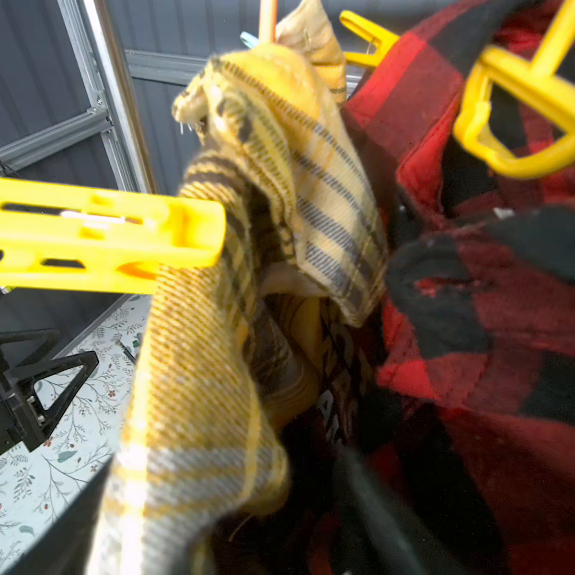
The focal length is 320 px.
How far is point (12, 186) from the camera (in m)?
0.063
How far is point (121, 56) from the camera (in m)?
0.573
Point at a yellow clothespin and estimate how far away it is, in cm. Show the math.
Pixel: (51, 236)
Opposite edges: (59, 289), (70, 186)
Size in pixels = √((70 - 59)² + (289 - 186)²) = 104 px
True size ≈ 2.1 cm
Distance from the camera = focal length · true size / size in pixels = 320 · 2.1 / 104 = 6.5 cm
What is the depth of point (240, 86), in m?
0.078
